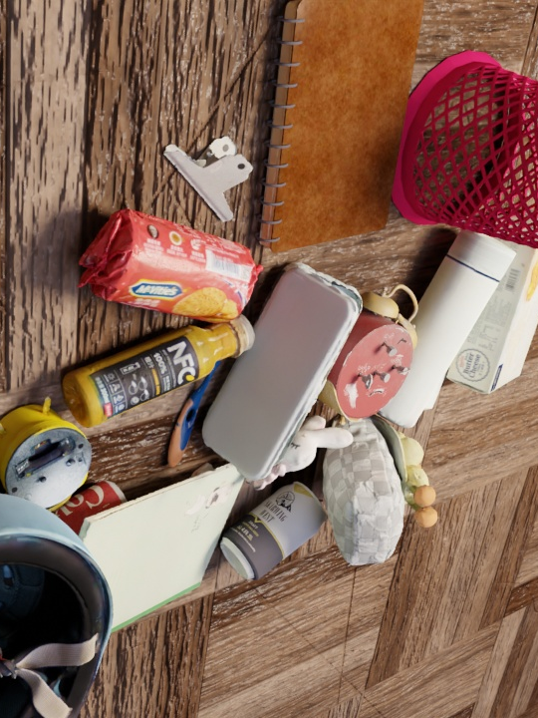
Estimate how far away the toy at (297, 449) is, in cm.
98.9
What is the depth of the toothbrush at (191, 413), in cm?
91.8
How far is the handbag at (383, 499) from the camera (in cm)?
102.3
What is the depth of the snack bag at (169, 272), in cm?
78.6
